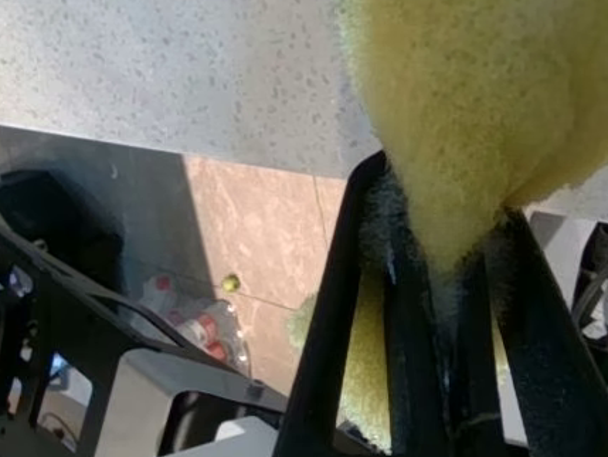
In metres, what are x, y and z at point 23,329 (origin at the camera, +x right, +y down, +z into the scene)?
(-0.197, 0.071, 0.648)

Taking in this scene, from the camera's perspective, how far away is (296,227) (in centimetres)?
181.8

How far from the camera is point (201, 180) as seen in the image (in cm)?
198.5

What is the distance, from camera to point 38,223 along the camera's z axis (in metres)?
2.397

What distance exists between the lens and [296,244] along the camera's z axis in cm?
183.6

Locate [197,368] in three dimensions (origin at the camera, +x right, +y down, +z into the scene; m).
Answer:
(-0.066, 0.087, 0.573)

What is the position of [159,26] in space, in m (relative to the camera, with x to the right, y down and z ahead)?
(-0.064, -0.089, 0.404)

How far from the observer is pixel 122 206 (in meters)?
2.259

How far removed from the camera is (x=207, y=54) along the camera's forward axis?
0.389m

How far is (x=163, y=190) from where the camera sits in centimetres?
211.5

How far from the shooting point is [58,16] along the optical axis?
0.460 m

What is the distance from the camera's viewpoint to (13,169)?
2595mm
